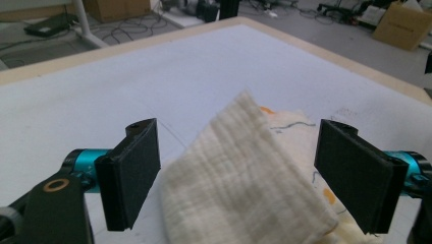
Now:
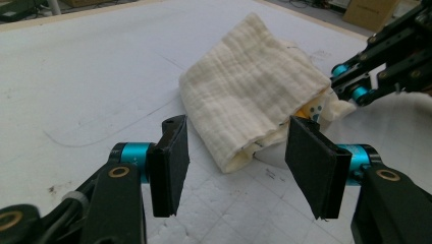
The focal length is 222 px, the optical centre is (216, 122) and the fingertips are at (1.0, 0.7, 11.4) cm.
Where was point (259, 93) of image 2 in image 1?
[248, 209]
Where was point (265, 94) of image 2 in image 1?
[255, 215]
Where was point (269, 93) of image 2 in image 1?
[259, 216]
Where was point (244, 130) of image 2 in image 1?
out of view
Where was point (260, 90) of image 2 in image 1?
[249, 207]
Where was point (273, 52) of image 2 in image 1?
[266, 151]
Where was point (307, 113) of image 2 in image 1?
out of view
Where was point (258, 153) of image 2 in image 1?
out of view
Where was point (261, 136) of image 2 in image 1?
out of view
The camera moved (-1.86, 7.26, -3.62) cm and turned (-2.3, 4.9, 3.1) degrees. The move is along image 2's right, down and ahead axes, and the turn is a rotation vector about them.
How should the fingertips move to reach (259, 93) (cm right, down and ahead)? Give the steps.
Match in image 1: (248, 209)
Lens distortion: small
Without the rotation = (248, 209) rotated by (2.3, -4.9, -3.1) degrees = (233, 197)
Disparity in y = 197 - 93 = 104 px
Pixels from centre = 197 - 122 = 75 px
Depth = (focal length * move down - pixels from centre * move ahead) / disparity = (222 * 7.26 - 75 * (-3.62)) / 104 = (1611.72 - (-271.5)) / 104 = 1883.22 / 104 = 18.1 cm
Right of the camera = (x - centre x) * depth / focal length = (259 - 216) * 18.1 / 222 = 3.5 cm
Down from the camera = (y - centre y) * depth / focal length = (93 - 122) * 18.1 / 222 = -2.4 cm
From the fingertips = (right, down, depth) - fingertips = (3.5, -2.4, 18.1) - (1.0, 0.7, 11.4) = (2.5, -3.1, 6.7) cm
Would closing now pinch that exact spot? no
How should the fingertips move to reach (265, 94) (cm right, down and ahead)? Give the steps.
Match in image 1: (255, 215)
Lens distortion: small
Without the rotation = (255, 215) rotated by (2.3, -4.9, -3.1) degrees = (240, 202)
Disparity in y = 202 - 94 = 108 px
Pixels from centre = 202 - 122 = 80 px
Depth = (focal length * move down - pixels from centre * move ahead) / disparity = (222 * 7.26 - 80 * (-3.62)) / 108 = (1611.72 - (-289.6)) / 108 = 1901.32 / 108 = 17.6 cm
Right of the camera = (x - centre x) * depth / focal length = (265 - 216) * 17.6 / 222 = 3.9 cm
Down from the camera = (y - centre y) * depth / focal length = (94 - 122) * 17.6 / 222 = -2.2 cm
From the fingertips = (right, down, depth) - fingertips = (3.9, -2.2, 17.6) - (1.0, 0.7, 11.4) = (2.9, -2.9, 6.2) cm
Would closing now pinch that exact spot? no
